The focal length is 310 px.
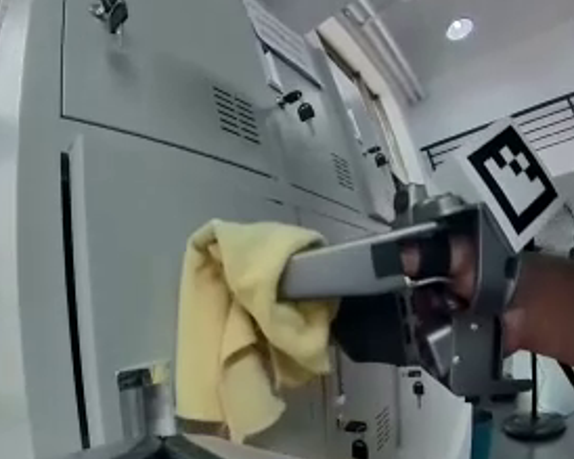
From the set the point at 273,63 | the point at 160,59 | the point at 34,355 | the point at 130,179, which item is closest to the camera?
the point at 34,355

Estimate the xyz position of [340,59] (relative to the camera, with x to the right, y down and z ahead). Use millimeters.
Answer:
(972, -2679, 5174)

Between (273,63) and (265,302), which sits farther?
(273,63)

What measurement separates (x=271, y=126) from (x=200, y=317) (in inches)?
12.55

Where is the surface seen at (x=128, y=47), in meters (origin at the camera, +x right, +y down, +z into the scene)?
(-0.136, -0.184, 0.266)

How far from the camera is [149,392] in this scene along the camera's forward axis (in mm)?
160

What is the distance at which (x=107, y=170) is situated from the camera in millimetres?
182

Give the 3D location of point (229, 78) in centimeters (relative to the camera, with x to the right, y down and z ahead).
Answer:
(-6.2, -19.3, 39.5)

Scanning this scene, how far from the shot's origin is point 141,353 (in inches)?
6.50

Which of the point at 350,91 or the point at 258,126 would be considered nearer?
the point at 258,126

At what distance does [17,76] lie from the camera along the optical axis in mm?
172

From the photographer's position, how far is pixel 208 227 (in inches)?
7.77

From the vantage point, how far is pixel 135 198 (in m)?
0.199

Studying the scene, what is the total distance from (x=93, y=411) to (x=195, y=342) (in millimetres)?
76

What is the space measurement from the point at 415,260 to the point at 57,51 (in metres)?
0.296

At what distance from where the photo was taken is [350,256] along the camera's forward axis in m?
0.187

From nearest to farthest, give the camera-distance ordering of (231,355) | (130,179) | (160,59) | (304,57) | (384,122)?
(231,355)
(130,179)
(160,59)
(304,57)
(384,122)

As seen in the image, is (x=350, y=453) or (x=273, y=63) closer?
(x=350, y=453)

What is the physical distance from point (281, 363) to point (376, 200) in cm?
57.2

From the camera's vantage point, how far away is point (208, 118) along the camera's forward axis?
1.077ft

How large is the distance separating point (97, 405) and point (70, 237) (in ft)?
0.359

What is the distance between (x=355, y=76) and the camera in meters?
5.562

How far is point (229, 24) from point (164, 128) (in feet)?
0.970
